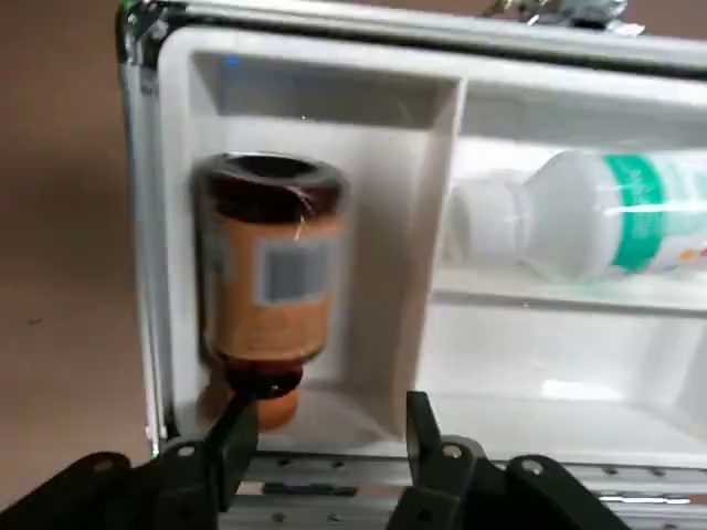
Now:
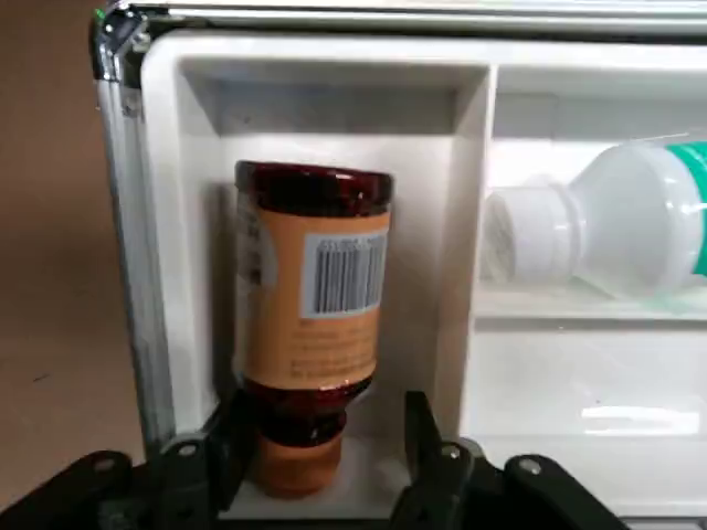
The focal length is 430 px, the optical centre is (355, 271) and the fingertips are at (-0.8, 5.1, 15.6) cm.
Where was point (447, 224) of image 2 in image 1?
[416, 208]
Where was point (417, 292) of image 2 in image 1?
[387, 266]
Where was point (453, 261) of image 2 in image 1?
[418, 242]
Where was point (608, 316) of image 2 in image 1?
[545, 297]
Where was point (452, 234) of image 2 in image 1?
[419, 218]
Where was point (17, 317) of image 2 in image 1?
[16, 261]
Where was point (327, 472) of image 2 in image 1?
[287, 416]
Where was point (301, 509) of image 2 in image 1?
[266, 445]
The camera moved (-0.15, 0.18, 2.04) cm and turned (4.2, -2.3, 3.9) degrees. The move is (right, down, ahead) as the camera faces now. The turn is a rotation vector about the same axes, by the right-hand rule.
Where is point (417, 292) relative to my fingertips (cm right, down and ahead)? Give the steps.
Same point in image 1: (387, 266)
Lens distortion: small, but the parallax is too slight for a reliable depth
Depth ≈ 15.6 cm
Right of the camera = (x − centre x) × depth ÷ focal length = (417 − 355) × 15.6 ÷ 430 = 2.2 cm
Down from the camera = (y − centre y) × depth ÷ focal length = (292 − 271) × 15.6 ÷ 430 = 0.8 cm
Offset = (right, down, depth) − fingertips = (2.2, 0.8, 15.6) − (-0.8, 5.1, 15.6) = (3.0, -4.3, 0.0) cm
Between the fingers? no
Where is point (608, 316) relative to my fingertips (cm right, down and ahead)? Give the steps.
Same point in image 1: (545, 297)
Lens distortion: small
Without the rotation = (545, 297) rotated by (-4.2, 2.3, -3.9) degrees = (570, 316)
Shift in x = 570 − 608 = -38 px
Pixels from centre = 570 − 355 = 215 px
Depth = (focal length × move right − pixels from centre × move ahead) ÷ shift = (430 × (-0.15) − 215 × 2.04) ÷ (-38) = (-64.5 − 438.6) ÷ (-38) = -503.1 ÷ (-38) = 13.2 cm
Right of the camera = (x − centre x) × depth ÷ focal length = (608 − 355) × 13.2 ÷ 430 = 7.8 cm
Down from the camera = (y − centre y) × depth ÷ focal length = (316 − 271) × 13.2 ÷ 430 = 1.4 cm
Offset = (right, down, depth) − fingertips = (7.8, 1.4, 13.2) − (-0.8, 5.1, 15.6) = (8.6, -3.7, -2.4) cm
Between the fingers? no
